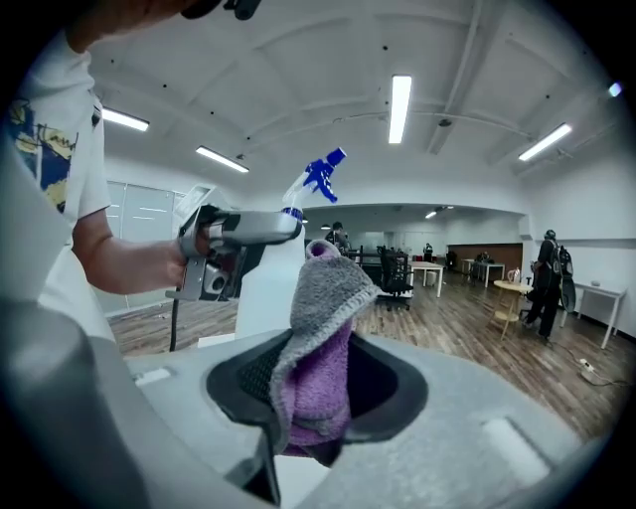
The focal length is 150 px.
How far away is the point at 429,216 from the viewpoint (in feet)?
15.524

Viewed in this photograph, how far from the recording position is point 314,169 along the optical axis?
0.159m

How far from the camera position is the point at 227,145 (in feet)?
8.769

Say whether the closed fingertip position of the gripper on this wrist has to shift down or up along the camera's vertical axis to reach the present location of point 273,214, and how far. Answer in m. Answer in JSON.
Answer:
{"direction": "up", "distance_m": 0.092}

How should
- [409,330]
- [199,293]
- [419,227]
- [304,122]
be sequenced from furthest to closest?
1. [419,227]
2. [304,122]
3. [409,330]
4. [199,293]

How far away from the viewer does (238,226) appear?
0.134 meters

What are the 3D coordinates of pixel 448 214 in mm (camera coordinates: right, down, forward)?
(4825, -1570, 4560)

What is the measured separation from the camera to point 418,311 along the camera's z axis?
230.8 centimetres

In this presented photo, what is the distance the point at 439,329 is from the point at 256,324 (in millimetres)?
2517

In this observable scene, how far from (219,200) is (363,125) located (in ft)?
11.674

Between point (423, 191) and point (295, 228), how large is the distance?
374.3cm

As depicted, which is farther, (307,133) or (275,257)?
(307,133)

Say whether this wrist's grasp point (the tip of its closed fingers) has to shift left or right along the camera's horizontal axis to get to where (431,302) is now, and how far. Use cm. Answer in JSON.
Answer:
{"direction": "right", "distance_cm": 232.2}

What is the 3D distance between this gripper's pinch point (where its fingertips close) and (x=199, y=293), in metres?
0.123

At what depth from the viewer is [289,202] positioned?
6.87 inches

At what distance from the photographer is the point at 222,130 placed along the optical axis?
7.408 ft

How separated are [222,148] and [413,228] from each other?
20.780ft

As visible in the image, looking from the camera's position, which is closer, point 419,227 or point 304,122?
point 304,122

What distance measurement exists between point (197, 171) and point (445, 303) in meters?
6.316

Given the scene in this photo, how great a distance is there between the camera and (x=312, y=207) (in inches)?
139.47

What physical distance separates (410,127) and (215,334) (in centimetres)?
467.5

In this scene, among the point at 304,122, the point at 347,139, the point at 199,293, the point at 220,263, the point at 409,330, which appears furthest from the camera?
the point at 347,139

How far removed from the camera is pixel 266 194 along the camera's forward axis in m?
3.840

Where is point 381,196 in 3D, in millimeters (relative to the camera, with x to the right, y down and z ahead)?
(1330, -1311, 3056)

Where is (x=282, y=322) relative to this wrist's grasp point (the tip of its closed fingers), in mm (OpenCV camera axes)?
(-24, 1, 7)

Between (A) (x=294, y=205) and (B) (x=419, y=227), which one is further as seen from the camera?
(B) (x=419, y=227)

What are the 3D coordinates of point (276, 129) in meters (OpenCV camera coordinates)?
(-0.926, -2.660, 2.557)
